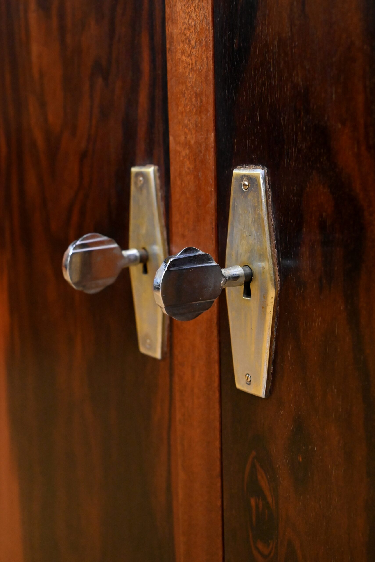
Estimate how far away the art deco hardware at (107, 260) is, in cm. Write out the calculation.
Opposite edges: (148, 165), (148, 355)
True size ≈ 12.3 cm
Apparent size = 355 - 165 = 190 px
Focal length ≈ 780 px
Depth = focal length · true size / apparent size = 780 · 12.3 / 190 = 50.5 cm
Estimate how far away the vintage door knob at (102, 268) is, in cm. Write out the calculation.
Opposite edges: (144, 165), (144, 354)
True size ≈ 12.2 cm
Apparent size = 354 - 165 = 189 px
Depth = focal length · true size / apparent size = 780 · 12.2 / 189 = 50.3 cm
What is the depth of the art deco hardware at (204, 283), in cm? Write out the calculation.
Opposite edges: (251, 166), (251, 394)
True size ≈ 12.2 cm
Apparent size = 394 - 166 = 228 px
Depth = focal length · true size / apparent size = 780 · 12.2 / 228 = 41.7 cm
